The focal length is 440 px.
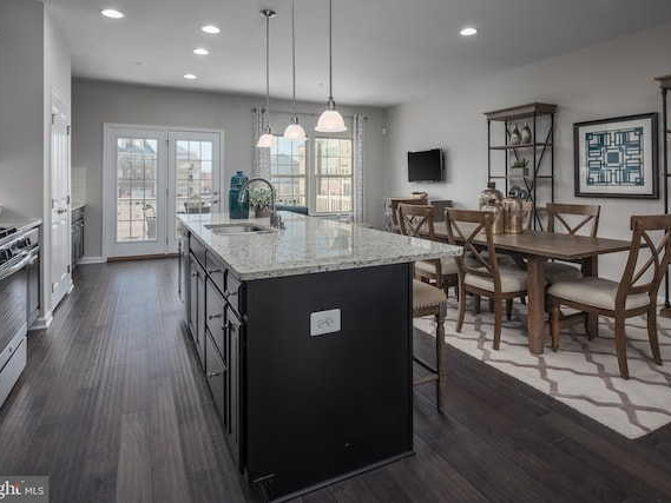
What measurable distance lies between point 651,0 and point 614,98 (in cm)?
112

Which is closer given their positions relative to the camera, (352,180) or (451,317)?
(451,317)

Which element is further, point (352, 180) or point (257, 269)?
point (352, 180)

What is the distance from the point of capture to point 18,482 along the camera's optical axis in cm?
167

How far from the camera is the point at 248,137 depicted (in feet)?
24.8

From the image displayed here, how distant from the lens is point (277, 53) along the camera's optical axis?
5.13 m

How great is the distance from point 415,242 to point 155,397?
1594 mm

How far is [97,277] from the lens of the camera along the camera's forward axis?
566 cm

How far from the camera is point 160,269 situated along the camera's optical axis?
6.24 m

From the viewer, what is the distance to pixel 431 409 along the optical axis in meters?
2.21

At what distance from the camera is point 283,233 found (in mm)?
2471

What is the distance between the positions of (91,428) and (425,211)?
249 cm

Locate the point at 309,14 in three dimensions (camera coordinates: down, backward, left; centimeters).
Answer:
(-214, -398, 23)

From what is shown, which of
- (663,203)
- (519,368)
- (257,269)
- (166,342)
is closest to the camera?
(257,269)

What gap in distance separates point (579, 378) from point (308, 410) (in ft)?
5.85

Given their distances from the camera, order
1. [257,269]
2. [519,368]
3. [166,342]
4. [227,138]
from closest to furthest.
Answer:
[257,269] → [519,368] → [166,342] → [227,138]

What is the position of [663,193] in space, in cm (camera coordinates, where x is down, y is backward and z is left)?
(-56, -418, -316)

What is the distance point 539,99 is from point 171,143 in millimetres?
5405

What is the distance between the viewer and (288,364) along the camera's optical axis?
1.56 meters

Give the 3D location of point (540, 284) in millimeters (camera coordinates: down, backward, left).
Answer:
(217, -2881, -1354)

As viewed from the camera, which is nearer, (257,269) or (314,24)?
(257,269)

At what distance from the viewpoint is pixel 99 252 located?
685 centimetres

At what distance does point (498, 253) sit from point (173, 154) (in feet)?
18.1
